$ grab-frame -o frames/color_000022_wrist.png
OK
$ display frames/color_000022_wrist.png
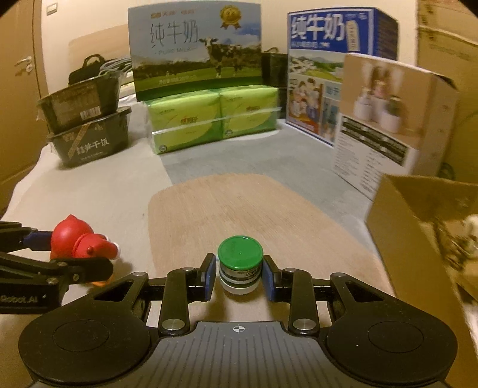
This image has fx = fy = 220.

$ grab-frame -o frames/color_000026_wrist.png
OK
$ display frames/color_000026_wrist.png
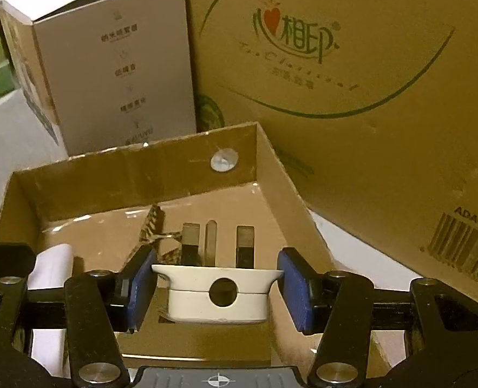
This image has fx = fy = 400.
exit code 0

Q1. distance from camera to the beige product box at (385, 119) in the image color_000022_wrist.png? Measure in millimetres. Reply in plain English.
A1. The camera is separated from the beige product box at (385, 119) in the image color_000022_wrist.png by 203 mm.

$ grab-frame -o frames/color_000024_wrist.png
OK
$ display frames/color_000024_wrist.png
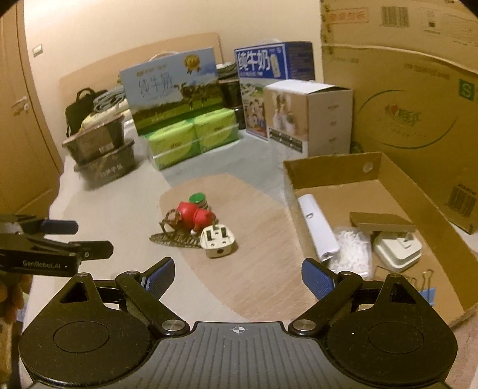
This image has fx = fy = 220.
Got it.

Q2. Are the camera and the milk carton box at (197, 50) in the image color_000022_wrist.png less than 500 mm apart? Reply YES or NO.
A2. YES

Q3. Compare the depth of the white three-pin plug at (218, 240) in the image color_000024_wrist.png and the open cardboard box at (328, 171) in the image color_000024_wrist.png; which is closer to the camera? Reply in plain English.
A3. Of the white three-pin plug at (218, 240) in the image color_000024_wrist.png and the open cardboard box at (328, 171) in the image color_000024_wrist.png, the one in front from the camera's view is the white three-pin plug.

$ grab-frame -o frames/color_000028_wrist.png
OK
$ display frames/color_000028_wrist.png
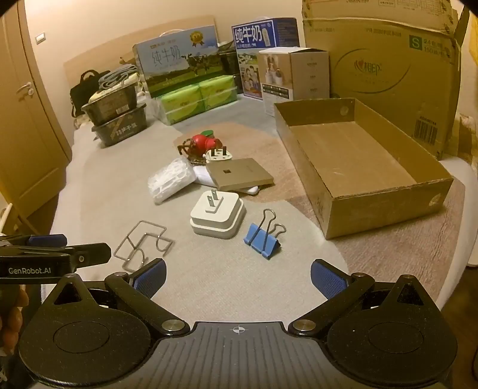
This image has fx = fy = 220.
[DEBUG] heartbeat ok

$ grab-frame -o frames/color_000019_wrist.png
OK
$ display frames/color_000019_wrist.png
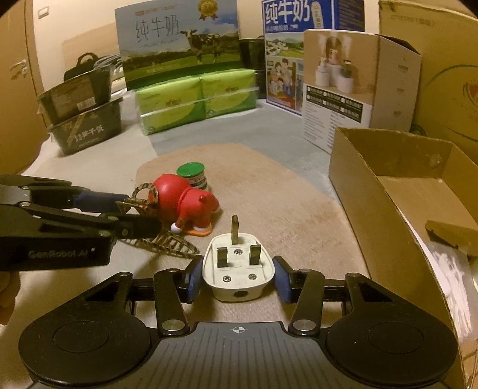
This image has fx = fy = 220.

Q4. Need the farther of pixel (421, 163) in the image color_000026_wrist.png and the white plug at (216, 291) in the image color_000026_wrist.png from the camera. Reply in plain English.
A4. Comparing the white plug at (216, 291) in the image color_000026_wrist.png and pixel (421, 163) in the image color_000026_wrist.png, the more distant object is pixel (421, 163) in the image color_000026_wrist.png.

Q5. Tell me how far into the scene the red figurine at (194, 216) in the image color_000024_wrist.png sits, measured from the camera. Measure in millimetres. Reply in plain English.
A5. The red figurine at (194, 216) in the image color_000024_wrist.png appears at a camera distance of 355 mm.

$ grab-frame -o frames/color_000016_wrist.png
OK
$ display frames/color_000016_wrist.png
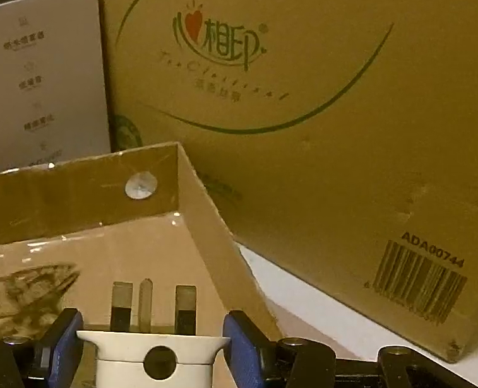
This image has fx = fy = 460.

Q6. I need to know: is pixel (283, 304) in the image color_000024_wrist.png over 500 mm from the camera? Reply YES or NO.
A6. NO

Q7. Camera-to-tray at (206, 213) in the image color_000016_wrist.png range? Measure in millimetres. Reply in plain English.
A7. The camera sees the tray at (206, 213) in the image color_000016_wrist.png at a depth of 308 mm.

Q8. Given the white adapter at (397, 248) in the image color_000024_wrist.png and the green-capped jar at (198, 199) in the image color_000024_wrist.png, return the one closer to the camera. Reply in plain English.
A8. Of the white adapter at (397, 248) in the image color_000024_wrist.png and the green-capped jar at (198, 199) in the image color_000024_wrist.png, the lower depth value goes to the white adapter.

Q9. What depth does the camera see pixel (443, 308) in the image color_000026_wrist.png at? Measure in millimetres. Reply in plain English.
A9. The estimated depth of pixel (443, 308) in the image color_000026_wrist.png from the camera is 81 mm.

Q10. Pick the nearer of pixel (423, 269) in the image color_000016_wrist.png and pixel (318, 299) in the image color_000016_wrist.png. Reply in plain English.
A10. Pixel (423, 269) in the image color_000016_wrist.png and pixel (318, 299) in the image color_000016_wrist.png differ in depth, and the closer of them is pixel (423, 269) in the image color_000016_wrist.png.

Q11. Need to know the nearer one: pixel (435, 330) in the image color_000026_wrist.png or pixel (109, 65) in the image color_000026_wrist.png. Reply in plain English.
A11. Depth-wise, of pixel (435, 330) in the image color_000026_wrist.png and pixel (109, 65) in the image color_000026_wrist.png, the nearer is pixel (435, 330) in the image color_000026_wrist.png.

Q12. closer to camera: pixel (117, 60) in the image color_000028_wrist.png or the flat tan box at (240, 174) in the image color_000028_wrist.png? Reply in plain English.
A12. Measured from the camera, the closer of pixel (117, 60) in the image color_000028_wrist.png and the flat tan box at (240, 174) in the image color_000028_wrist.png is the flat tan box at (240, 174) in the image color_000028_wrist.png.

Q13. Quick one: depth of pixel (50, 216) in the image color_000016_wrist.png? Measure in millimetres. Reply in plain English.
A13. From the lens, pixel (50, 216) in the image color_000016_wrist.png is about 335 mm away.

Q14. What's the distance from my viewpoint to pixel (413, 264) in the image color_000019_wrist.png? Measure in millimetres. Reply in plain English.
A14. The photo places pixel (413, 264) in the image color_000019_wrist.png at a depth of 93 mm.

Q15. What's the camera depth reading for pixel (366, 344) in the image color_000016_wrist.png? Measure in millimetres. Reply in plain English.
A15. Measured from the camera, pixel (366, 344) in the image color_000016_wrist.png is 294 mm away.

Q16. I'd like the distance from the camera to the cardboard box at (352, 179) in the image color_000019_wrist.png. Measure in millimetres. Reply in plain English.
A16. The range from the camera to the cardboard box at (352, 179) in the image color_000019_wrist.png is 184 mm.

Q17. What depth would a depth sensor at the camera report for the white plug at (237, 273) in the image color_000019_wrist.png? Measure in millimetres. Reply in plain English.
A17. In camera coordinates, the white plug at (237, 273) in the image color_000019_wrist.png has a depth of 127 mm.

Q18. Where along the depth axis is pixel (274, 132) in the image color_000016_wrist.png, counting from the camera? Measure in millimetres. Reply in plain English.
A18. In camera coordinates, pixel (274, 132) in the image color_000016_wrist.png has a depth of 288 mm.

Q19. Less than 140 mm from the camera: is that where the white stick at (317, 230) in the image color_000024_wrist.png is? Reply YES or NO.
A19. NO

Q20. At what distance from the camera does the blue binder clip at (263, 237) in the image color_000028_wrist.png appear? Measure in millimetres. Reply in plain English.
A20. The z-distance from the camera to the blue binder clip at (263, 237) in the image color_000028_wrist.png is 261 mm.

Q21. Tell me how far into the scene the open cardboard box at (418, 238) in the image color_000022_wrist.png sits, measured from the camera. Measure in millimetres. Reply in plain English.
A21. The estimated depth of the open cardboard box at (418, 238) in the image color_000022_wrist.png from the camera is 126 mm.

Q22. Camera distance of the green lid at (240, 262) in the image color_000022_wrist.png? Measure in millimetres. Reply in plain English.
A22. The green lid at (240, 262) in the image color_000022_wrist.png is at a depth of 122 mm.

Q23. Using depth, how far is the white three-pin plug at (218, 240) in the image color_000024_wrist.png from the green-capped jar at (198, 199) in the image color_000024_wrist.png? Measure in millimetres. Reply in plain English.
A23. The direct distance between the white three-pin plug at (218, 240) in the image color_000024_wrist.png and the green-capped jar at (198, 199) in the image color_000024_wrist.png works out to 98 mm.

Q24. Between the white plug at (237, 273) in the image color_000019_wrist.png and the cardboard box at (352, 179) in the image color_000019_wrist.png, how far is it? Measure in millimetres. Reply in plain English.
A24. The Euclidean distance from the cardboard box at (352, 179) in the image color_000019_wrist.png to the white plug at (237, 273) in the image color_000019_wrist.png measures 135 mm.

